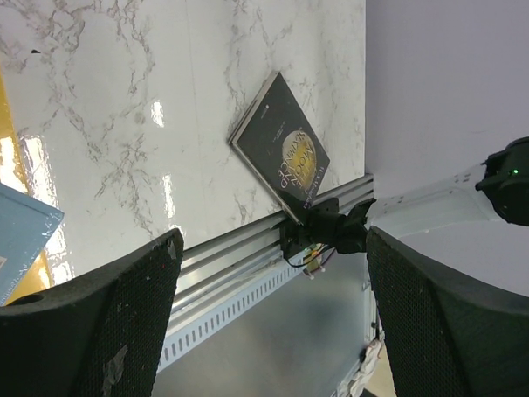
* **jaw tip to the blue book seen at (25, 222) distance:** 22.2 cm.
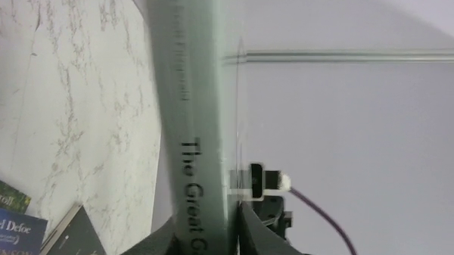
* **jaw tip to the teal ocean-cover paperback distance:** 32.9 cm.
